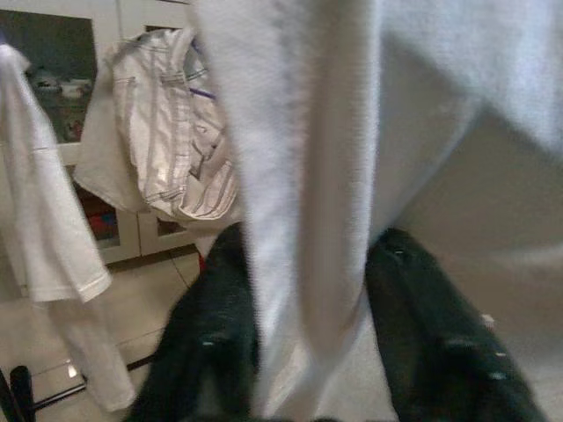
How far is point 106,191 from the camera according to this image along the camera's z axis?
735 millimetres

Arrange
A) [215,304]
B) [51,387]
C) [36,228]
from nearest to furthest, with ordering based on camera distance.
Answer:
[215,304] < [36,228] < [51,387]

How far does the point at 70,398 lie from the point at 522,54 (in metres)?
1.100

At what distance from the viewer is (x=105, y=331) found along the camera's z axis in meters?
0.699

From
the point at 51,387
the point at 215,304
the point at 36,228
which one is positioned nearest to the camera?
the point at 215,304

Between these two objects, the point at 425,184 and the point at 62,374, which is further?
the point at 62,374

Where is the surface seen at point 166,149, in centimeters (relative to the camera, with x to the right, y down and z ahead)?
(-19.7, -10.5, 59.1)

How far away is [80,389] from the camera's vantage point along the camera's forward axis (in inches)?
34.96

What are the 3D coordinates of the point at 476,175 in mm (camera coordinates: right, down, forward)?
(42, -8, 79)

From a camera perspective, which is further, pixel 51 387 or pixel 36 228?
pixel 51 387

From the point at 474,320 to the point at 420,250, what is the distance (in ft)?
0.059

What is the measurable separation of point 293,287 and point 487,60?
58 mm

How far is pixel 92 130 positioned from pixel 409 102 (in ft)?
2.328

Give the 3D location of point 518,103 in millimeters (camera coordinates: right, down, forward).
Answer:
(44, -21, 67)

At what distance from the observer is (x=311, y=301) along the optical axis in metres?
0.087

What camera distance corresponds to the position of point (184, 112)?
58.4 cm

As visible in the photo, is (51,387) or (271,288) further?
(51,387)

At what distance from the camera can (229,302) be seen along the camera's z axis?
2.40 inches

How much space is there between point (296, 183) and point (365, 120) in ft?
0.058

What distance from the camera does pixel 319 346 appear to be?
0.095 m

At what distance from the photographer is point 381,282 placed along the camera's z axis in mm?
74

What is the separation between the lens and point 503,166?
7.6 centimetres
